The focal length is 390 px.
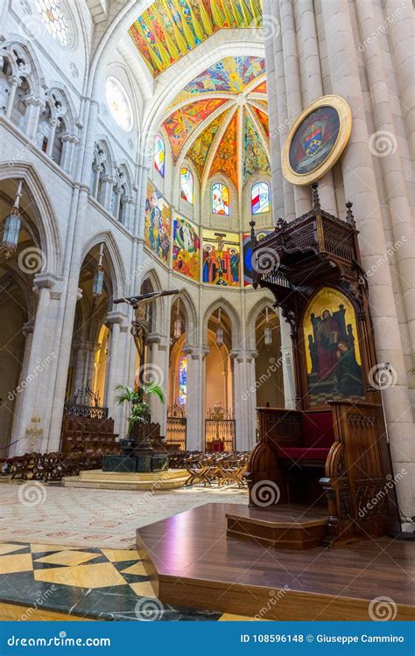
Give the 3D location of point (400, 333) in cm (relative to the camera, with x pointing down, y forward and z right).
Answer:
(7, 464, 232)

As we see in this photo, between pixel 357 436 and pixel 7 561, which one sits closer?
pixel 7 561

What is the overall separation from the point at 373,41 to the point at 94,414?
13.0m

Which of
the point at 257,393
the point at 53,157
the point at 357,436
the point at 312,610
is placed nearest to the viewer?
the point at 312,610

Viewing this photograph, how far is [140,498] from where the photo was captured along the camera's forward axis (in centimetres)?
680

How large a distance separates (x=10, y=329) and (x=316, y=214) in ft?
58.5

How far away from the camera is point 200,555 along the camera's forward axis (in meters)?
2.69

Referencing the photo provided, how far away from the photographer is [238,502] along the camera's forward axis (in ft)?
20.6

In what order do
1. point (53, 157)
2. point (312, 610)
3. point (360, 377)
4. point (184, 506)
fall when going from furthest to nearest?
1. point (53, 157)
2. point (184, 506)
3. point (360, 377)
4. point (312, 610)

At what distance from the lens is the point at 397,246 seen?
483cm

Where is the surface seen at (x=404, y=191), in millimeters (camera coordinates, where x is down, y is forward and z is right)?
(-1766, 4973, 2534)

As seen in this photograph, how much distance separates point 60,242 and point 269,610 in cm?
1243

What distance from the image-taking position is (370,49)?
18.9 ft

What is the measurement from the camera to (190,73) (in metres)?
19.2

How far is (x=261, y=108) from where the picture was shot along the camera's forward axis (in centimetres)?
2267

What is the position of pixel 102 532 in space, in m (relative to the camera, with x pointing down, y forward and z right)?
(2.08, 3.92, -1.06)

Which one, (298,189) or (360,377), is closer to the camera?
(360,377)

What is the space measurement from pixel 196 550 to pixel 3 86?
44.4 ft

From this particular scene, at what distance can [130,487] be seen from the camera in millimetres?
8102

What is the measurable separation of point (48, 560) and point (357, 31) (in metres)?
8.00

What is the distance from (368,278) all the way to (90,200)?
1203 centimetres

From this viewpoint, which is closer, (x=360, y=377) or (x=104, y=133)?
(x=360, y=377)

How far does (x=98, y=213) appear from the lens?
579 inches
